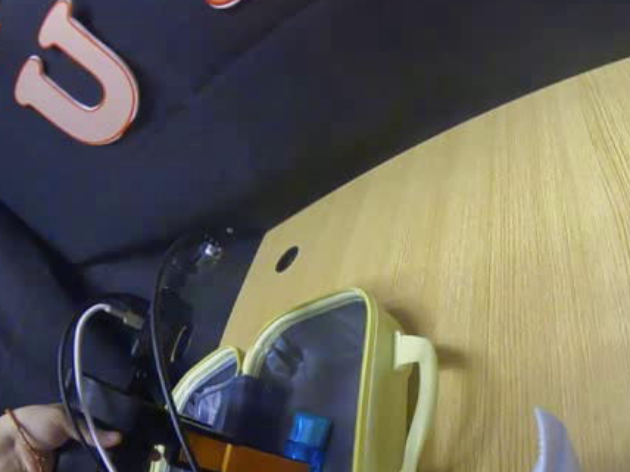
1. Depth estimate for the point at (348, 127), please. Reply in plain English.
It's about 0.706 meters away.
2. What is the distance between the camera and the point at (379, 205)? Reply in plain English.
It's 0.681 meters away.
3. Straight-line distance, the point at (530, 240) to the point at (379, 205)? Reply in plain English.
Straight line: 0.291 meters.
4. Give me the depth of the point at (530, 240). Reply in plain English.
About 0.418 meters.
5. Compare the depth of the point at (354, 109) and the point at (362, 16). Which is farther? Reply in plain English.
The point at (354, 109), it's more distant.
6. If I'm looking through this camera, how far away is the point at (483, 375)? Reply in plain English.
It's about 0.356 meters away.
